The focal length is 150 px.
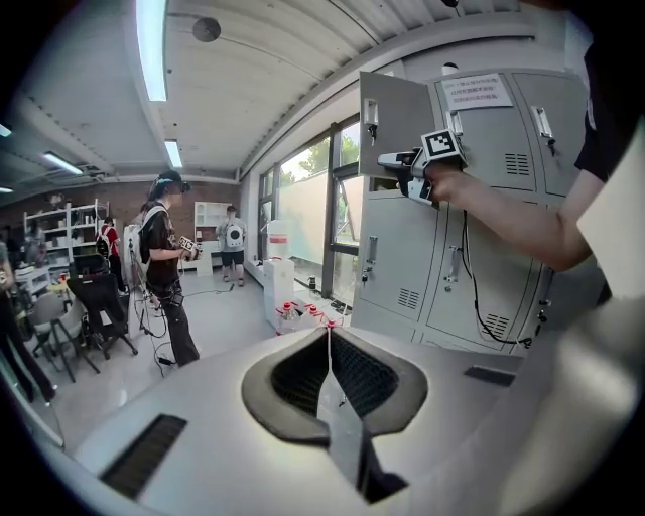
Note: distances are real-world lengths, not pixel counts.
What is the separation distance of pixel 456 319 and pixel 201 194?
5.014 metres

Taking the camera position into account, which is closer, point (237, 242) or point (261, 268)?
point (237, 242)

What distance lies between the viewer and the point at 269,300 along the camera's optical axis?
1.749 meters

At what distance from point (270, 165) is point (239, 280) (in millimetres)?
2621

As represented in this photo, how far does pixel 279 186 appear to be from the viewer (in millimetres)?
2884

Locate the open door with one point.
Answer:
(388,111)

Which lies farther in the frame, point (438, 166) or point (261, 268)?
point (261, 268)

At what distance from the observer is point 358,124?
141.3 centimetres

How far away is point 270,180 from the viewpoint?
3222 millimetres

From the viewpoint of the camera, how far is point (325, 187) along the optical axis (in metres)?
1.888

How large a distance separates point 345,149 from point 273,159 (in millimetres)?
1841

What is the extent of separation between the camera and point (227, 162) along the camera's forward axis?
3.083m

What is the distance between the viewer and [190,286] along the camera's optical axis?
2.569 metres

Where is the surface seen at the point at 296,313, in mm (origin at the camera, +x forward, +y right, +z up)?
(1459, -286, -586)

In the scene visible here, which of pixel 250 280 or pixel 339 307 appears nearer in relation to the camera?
pixel 339 307

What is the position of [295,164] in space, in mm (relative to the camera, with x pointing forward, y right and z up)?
(2420, -519, 1608)

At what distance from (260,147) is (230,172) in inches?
71.06

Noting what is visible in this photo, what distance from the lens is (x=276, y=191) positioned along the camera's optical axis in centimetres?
290.2
